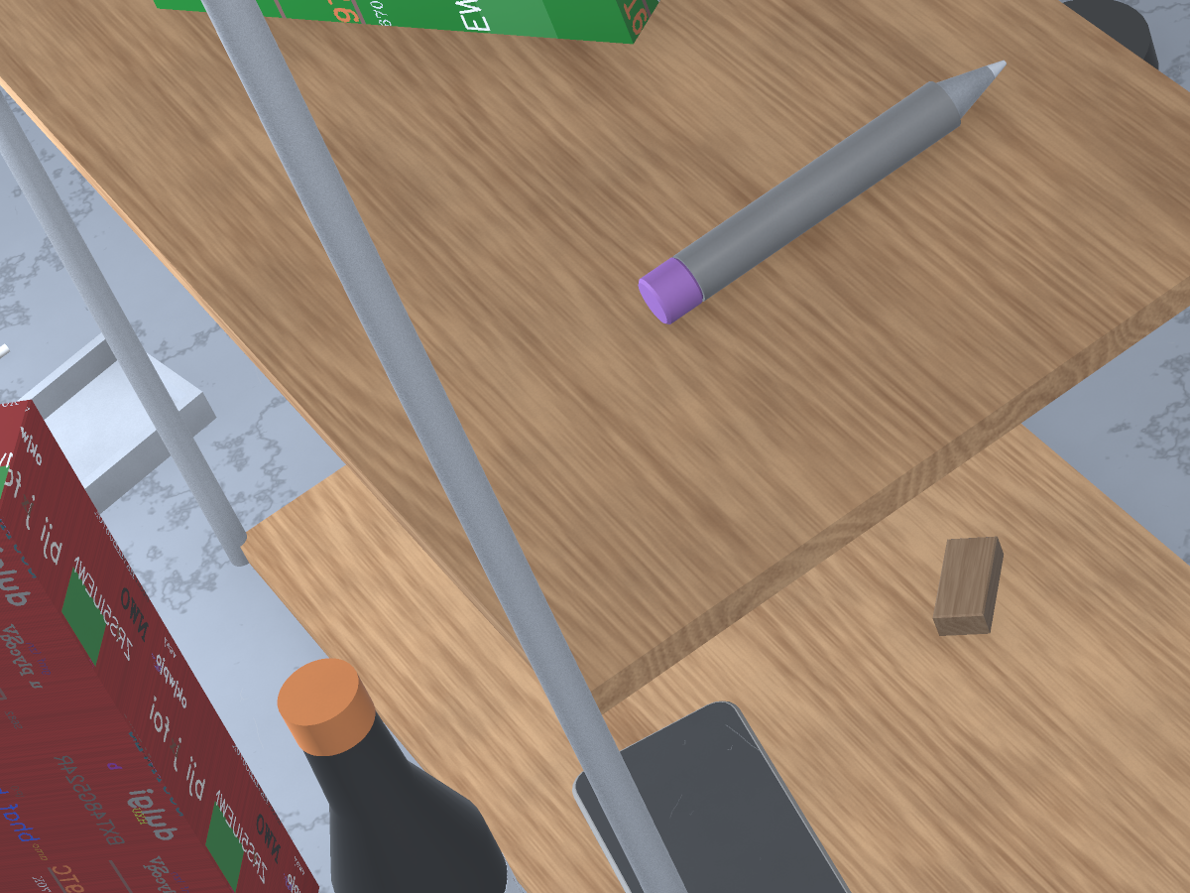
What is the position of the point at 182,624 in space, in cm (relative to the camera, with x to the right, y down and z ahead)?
(-18.4, 7.9, 172.3)

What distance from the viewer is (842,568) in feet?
5.27

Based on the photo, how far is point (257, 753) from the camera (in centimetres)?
165.3

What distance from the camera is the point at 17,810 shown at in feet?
4.84

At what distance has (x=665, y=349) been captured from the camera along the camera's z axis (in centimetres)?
125.0

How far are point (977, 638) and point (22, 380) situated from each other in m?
0.55

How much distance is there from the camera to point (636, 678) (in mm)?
1163

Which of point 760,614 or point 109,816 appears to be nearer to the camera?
point 109,816

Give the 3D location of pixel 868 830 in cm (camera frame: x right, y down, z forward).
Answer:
(10.6, 15.0, 150.5)

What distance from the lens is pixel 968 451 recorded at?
1.19m

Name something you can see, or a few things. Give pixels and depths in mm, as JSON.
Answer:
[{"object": "marker", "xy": [811, 193], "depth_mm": 1257}]

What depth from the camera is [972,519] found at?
1.60m

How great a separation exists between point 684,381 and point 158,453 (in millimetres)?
609

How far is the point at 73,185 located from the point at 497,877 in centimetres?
68.6

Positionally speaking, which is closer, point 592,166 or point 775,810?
point 592,166

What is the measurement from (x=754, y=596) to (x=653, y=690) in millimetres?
424

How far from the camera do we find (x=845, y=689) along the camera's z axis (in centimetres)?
155.9

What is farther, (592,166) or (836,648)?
(836,648)
